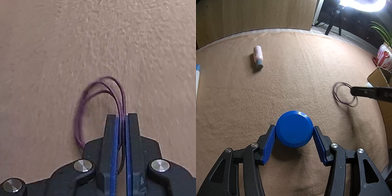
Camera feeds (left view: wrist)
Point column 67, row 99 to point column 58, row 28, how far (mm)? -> 62
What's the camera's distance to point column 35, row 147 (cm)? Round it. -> 17
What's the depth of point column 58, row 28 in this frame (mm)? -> 185
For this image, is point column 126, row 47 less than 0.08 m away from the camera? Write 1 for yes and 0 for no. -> 0
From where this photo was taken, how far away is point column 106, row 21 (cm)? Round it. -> 17
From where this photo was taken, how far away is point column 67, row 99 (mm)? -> 169
